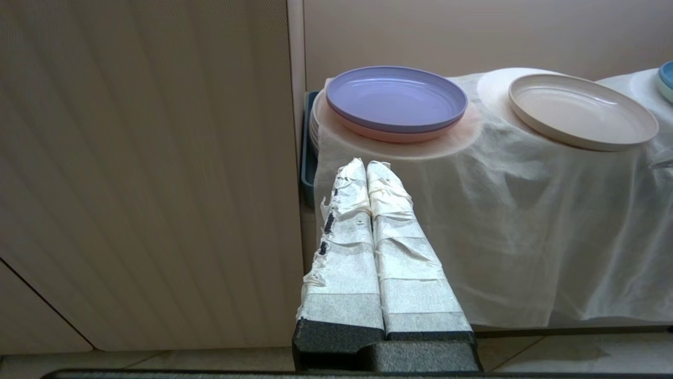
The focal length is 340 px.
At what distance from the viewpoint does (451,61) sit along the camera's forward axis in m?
0.678

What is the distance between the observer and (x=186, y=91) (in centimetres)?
29.6

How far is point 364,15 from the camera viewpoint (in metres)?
0.622

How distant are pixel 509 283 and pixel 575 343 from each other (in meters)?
0.447

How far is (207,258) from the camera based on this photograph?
1.498 ft

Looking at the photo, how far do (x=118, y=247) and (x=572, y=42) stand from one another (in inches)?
33.60

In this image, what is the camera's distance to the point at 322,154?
1.404 feet

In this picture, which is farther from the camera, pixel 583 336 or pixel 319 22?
pixel 583 336

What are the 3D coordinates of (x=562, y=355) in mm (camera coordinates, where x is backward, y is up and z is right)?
(-723, -340, 480)

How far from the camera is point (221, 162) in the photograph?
350 mm

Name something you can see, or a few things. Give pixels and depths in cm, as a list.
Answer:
- lilac plate (395,97): 50.8 cm
- cream plate (581,110): 51.2 cm

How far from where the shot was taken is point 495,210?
17.02 inches

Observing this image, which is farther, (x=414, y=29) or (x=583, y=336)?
(x=583, y=336)

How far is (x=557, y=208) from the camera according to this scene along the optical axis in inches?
17.62

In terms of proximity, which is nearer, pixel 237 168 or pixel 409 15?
pixel 237 168

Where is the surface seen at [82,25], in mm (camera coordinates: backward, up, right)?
(-257, 129, -193)

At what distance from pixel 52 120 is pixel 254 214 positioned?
8.23 inches

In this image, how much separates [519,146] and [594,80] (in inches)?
16.81
